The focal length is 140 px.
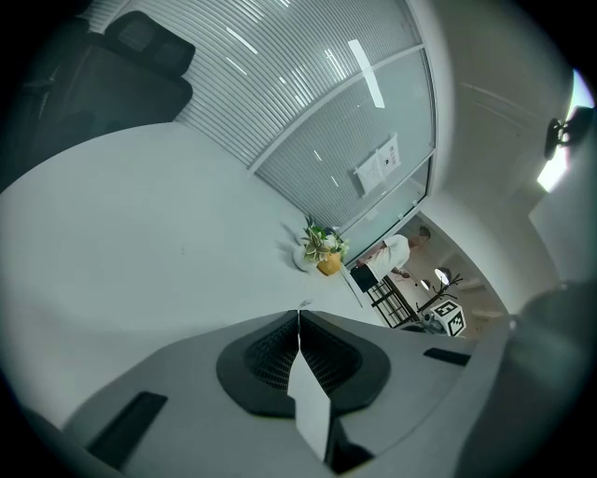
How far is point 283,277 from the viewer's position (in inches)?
9.75

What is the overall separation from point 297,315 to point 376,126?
1196 mm

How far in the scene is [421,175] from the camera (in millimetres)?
1400

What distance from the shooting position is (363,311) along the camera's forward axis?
0.47m

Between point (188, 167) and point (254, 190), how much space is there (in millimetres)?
259

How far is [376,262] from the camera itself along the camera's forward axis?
1.59 meters

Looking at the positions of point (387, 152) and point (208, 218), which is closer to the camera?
point (208, 218)

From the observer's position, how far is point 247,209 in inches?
13.25

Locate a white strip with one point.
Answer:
[307, 397]

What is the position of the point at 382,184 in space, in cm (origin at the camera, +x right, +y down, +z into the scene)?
(81.1, -52.8, 115.7)

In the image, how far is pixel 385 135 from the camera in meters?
0.81

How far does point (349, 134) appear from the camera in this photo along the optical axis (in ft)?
2.44

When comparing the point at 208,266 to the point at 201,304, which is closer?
the point at 201,304

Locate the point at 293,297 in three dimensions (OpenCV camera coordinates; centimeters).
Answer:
(-0.6, 9.7, 22.8)

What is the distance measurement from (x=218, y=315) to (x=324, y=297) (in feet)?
0.82

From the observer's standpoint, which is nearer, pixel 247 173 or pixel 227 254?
pixel 227 254

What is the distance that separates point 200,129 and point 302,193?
0.70m

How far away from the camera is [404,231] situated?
2422mm
